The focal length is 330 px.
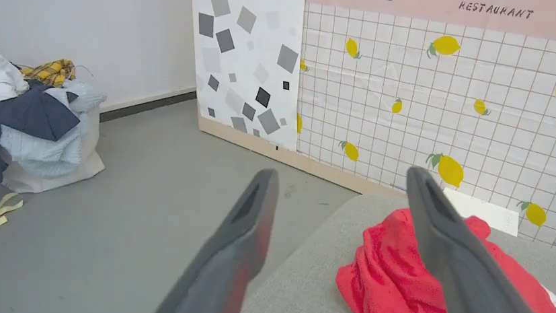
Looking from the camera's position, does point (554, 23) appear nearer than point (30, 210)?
Yes

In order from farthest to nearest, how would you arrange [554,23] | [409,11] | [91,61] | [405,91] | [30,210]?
1. [91,61]
2. [30,210]
3. [405,91]
4. [409,11]
5. [554,23]

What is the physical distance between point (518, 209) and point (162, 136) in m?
1.489

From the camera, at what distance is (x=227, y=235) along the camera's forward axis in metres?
0.084

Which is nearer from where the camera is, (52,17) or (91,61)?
(52,17)

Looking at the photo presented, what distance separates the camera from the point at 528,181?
2.637 ft

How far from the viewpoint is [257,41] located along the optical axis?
123.0cm

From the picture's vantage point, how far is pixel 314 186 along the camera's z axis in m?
1.251

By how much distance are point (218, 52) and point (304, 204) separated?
718 millimetres

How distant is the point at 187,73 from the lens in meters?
1.987

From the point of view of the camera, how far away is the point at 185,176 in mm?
1328

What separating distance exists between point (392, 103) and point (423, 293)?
0.763 m

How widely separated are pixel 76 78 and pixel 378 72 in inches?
53.53

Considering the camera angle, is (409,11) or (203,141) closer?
(409,11)

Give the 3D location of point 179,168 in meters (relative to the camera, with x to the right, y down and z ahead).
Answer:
(-0.390, 0.046, 1.383)

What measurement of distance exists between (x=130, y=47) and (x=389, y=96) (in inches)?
53.13

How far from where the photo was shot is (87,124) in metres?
1.205

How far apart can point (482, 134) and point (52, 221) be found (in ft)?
4.293

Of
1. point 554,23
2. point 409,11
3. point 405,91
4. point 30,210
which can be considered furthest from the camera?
point 30,210

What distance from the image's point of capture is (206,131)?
166.9 centimetres

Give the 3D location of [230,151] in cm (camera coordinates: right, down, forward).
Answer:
(-20.7, -2.4, 150.4)

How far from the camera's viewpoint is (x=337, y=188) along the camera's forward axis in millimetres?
1229

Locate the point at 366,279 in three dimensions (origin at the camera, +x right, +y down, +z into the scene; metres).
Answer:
(0.091, 0.126, 0.327)
